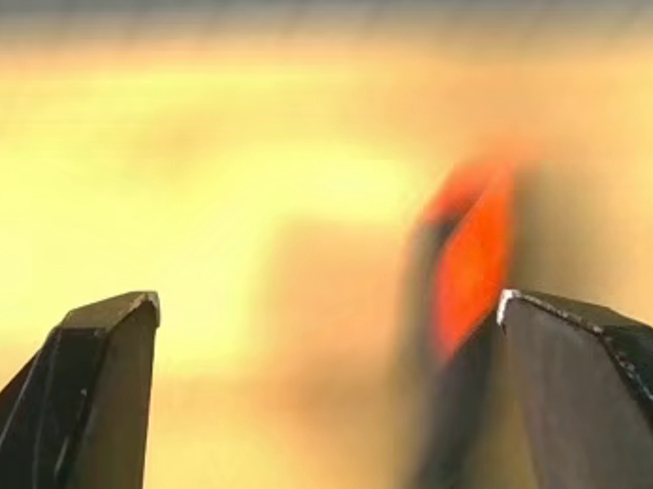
Distance (the surface at (315, 249), the screwdriver handle @ (471, 277)): 49 mm
camera depth of the screwdriver handle @ (471, 277): 171 mm
the surface at (315, 249) camera distance: 204 mm
nearer item, the surface at (495, 44) vs the surface at (245, 330): The surface at (245, 330)
farther-by the surface at (100, 53) vs the surface at (384, 219): 34 mm
